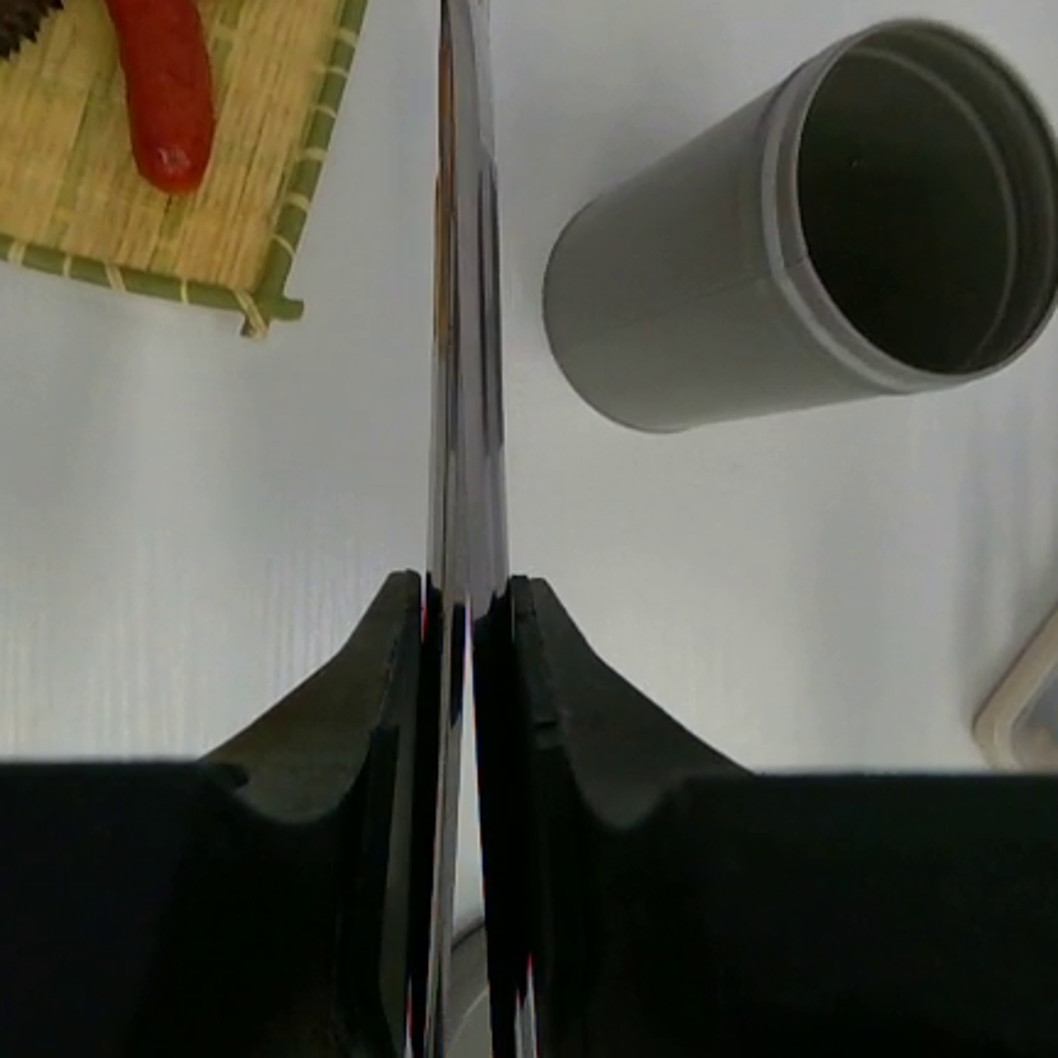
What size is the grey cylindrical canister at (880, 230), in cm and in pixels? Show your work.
Physical span ~ 17.6 cm
Edge pixels: (603, 411), (1047, 122)
Apparent span = sqrt((1047 - 603)**2 + (411 - 122)**2) = 530 px
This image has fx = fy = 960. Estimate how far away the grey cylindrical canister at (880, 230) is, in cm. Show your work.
Depth = focal length * physical span / apparent span = 960 * 17.6 / 530 = 31.9 cm
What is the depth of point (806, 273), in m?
0.251
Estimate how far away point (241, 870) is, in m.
0.046
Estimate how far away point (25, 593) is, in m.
0.315
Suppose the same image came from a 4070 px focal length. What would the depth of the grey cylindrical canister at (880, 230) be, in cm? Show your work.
Depth = focal length * physical span / apparent span = 4070 * 17.6 / 530 = 135.2 cm
